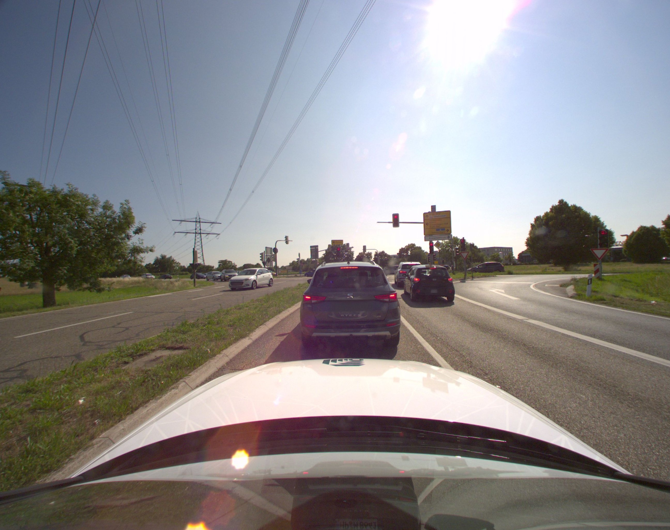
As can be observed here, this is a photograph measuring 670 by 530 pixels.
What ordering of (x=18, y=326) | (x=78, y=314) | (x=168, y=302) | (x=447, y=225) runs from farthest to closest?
(x=447, y=225) → (x=168, y=302) → (x=78, y=314) → (x=18, y=326)

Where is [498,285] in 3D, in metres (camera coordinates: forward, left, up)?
(16.25, -10.30, -1.38)

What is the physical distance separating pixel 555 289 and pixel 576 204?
35280mm

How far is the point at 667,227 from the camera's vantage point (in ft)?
109

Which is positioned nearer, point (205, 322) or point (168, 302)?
point (205, 322)

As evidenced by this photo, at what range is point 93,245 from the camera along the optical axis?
1212 centimetres

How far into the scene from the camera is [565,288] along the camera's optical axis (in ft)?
42.7

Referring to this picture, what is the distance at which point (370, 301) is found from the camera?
4.12 meters

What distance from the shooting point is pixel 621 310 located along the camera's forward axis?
25.5ft

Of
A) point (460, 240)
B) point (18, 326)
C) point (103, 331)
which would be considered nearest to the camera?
point (103, 331)

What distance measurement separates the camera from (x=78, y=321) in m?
7.25

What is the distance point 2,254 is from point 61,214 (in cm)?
325

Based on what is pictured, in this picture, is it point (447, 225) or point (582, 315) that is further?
point (447, 225)

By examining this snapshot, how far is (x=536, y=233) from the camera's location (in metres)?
39.0

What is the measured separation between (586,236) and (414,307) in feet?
136

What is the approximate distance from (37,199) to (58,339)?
9360mm

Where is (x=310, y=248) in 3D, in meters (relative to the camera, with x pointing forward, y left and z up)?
(53.28, 6.13, 3.20)

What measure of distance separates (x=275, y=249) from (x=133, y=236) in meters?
23.6

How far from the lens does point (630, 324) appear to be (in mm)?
6005

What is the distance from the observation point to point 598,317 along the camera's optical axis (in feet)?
22.5

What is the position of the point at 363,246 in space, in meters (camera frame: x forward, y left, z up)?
(51.48, -4.78, 3.52)

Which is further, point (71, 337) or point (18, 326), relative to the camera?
point (18, 326)

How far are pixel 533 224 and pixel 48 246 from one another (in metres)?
53.9
